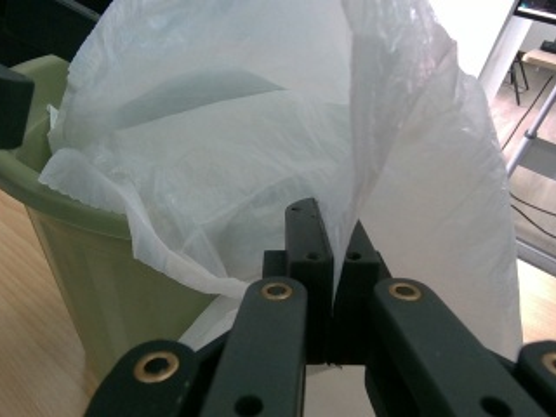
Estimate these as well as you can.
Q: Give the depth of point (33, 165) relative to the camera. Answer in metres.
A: 0.211 m
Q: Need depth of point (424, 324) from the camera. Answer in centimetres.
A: 6.2 cm
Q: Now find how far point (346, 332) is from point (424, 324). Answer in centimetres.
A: 2.3 cm
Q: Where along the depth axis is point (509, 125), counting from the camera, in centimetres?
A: 285.9 cm
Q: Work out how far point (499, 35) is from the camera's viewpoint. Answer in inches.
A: 57.6 in
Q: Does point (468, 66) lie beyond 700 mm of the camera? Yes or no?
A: Yes
